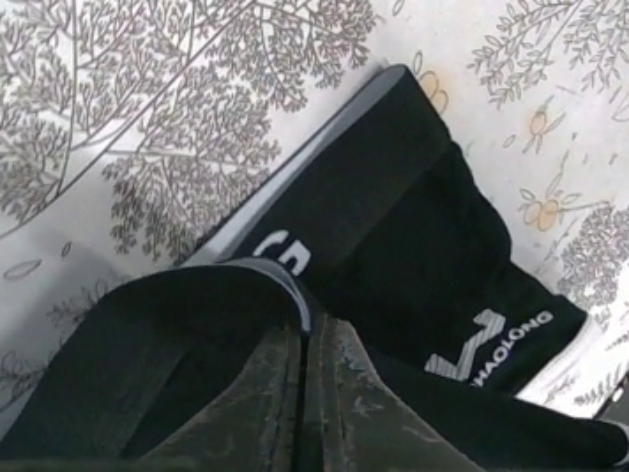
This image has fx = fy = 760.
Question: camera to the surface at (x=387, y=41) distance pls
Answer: 0.218m.

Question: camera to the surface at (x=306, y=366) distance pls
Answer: 0.113m.

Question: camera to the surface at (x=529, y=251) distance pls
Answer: 0.298m.

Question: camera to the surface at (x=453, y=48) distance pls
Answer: 0.233m.

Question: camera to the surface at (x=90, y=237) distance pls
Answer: 0.190m.

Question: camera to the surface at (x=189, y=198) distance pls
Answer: 0.202m.

